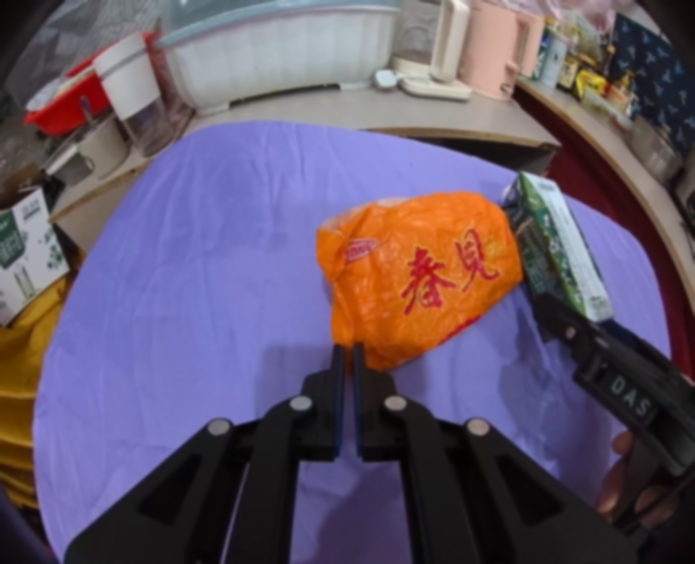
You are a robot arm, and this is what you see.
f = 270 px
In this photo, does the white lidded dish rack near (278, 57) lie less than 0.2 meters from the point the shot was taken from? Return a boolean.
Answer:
false
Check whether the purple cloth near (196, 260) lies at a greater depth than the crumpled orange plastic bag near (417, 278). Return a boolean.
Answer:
true
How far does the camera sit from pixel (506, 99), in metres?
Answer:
0.420
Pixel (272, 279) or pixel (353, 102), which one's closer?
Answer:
pixel (272, 279)
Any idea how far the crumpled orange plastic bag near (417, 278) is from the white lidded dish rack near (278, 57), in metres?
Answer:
0.397
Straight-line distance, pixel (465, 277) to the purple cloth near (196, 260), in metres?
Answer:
0.176
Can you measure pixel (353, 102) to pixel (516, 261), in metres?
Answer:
0.353
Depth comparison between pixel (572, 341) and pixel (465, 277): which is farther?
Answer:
pixel (465, 277)
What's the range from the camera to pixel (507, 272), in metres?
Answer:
0.150
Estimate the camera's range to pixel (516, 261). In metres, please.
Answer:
0.153
